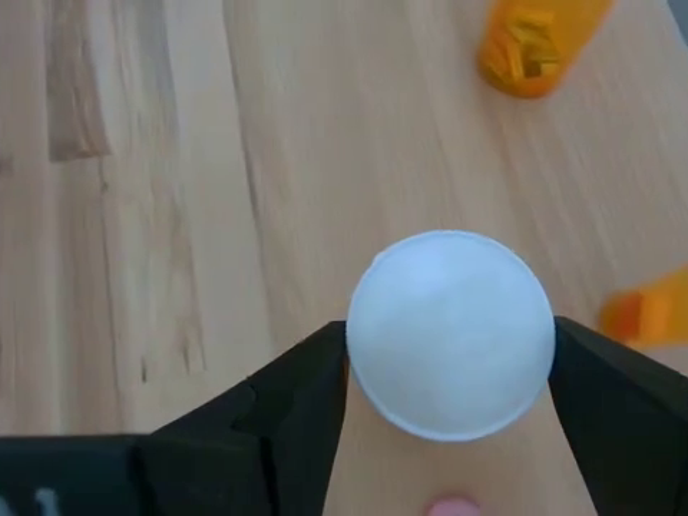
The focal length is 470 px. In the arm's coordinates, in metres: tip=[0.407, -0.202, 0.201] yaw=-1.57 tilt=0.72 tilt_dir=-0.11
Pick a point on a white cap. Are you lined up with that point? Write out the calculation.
White cap: pixel (450, 333)
Spot straight below the gripper: (449, 339)
Gap right in the image ≈ -0.001 m
Gap up in the image ≈ -0.001 m
Image right, in the arm's axes = (cos(yaw), sin(yaw)) = (cos(-1.57), sin(-1.57)) = (0.001, -1.000)
Image up, in the arm's axes = (-sin(yaw), cos(yaw)) = (1.000, 0.001)
Move = gap right · image right + gap up · image up = -0.001 · (0.001, -1.000) + (-0.001) · (1.000, 0.001) = (-0.001, 0.001) m
Target = tip + move = (0.407, -0.202) + (-0.001, 0.001) = (0.406, -0.201) m
Distance to move = √((-0.001)² + 0.001²) = 0.001 m
Lined up (within 0.02 m)? 0.001 < 0.02, so yes
